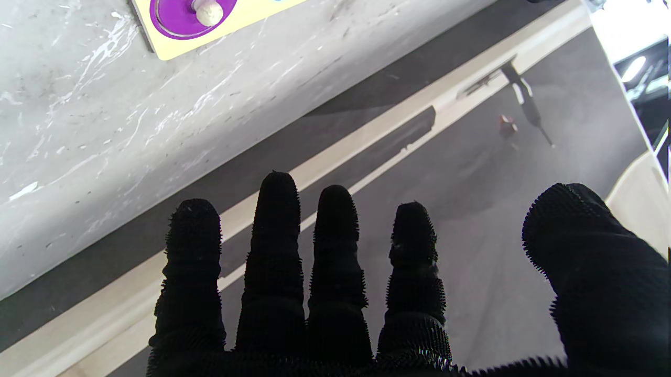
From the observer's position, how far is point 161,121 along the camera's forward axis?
237 mm

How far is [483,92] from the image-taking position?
2.245ft

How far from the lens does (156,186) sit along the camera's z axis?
1.201ft

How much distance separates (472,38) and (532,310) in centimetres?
66.7

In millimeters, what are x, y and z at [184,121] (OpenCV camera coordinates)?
(-134, -64, 262)

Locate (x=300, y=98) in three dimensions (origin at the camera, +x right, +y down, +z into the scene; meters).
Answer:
(-0.046, -0.140, 0.428)

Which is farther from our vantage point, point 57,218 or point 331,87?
point 331,87

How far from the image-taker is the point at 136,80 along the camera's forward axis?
0.577 ft

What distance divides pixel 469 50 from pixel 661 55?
430.3cm

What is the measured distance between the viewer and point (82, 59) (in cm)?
13.8

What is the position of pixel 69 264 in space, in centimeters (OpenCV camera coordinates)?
(-35.4, 9.8, 38.2)

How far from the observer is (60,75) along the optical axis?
137 mm

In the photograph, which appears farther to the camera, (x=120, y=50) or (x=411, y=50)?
(x=411, y=50)

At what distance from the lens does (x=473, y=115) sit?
0.67 meters

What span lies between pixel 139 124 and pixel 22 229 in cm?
14.5

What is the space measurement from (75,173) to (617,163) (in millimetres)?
1233

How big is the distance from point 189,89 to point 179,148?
106mm

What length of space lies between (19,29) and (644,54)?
5027mm

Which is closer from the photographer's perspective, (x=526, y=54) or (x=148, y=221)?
(x=148, y=221)

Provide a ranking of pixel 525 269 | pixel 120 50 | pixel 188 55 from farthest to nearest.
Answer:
pixel 525 269 > pixel 188 55 > pixel 120 50

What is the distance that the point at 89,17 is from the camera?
0.12 metres

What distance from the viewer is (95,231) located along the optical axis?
14.10 inches

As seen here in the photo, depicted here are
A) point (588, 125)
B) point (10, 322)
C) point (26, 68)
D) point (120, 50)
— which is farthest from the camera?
point (588, 125)
